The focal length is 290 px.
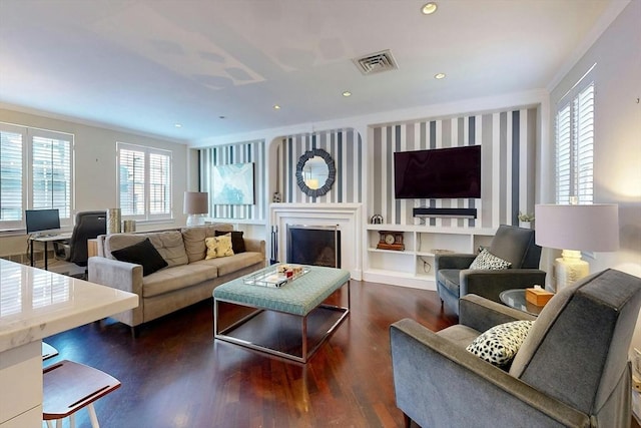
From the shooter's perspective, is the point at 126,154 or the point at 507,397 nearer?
the point at 507,397

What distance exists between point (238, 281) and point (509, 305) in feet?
7.36

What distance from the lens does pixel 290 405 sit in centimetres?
181

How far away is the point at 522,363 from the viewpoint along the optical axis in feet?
3.67

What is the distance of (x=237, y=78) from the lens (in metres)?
3.16

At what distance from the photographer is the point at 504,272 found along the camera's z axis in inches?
102

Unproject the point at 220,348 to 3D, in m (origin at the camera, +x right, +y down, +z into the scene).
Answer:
(-0.85, 1.14, 2.50)

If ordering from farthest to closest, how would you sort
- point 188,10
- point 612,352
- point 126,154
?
point 126,154
point 188,10
point 612,352

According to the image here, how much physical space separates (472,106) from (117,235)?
450 centimetres

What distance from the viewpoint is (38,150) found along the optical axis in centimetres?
436

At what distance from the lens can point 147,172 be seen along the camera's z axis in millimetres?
5852

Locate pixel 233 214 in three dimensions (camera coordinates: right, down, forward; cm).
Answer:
(-187, 0, 634)

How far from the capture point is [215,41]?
2.42 metres

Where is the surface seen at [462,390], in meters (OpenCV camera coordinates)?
(0.59, 0.73, 1.22)

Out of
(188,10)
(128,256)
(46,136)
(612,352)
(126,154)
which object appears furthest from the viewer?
(126,154)

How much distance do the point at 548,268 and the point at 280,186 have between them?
423cm

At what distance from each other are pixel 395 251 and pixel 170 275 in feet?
9.78

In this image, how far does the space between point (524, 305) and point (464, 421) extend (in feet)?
3.57

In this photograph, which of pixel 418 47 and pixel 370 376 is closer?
pixel 370 376

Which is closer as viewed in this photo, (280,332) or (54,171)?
(280,332)

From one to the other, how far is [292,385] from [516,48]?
3.26 meters

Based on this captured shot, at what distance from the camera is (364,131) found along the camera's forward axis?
4562 millimetres

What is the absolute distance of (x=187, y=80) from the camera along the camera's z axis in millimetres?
3203
